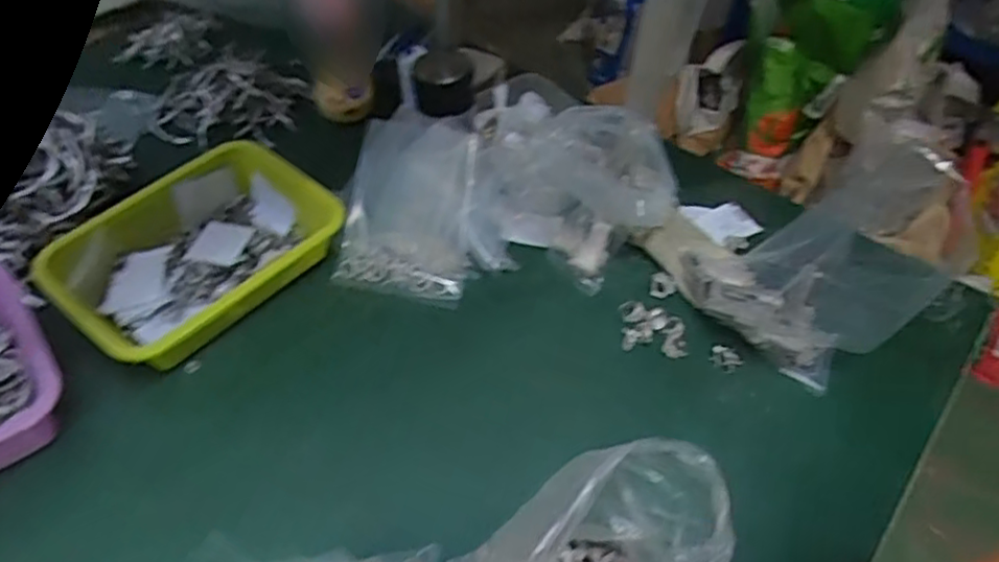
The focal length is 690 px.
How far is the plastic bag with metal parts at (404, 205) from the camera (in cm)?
77.8
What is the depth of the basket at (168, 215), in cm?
74.2
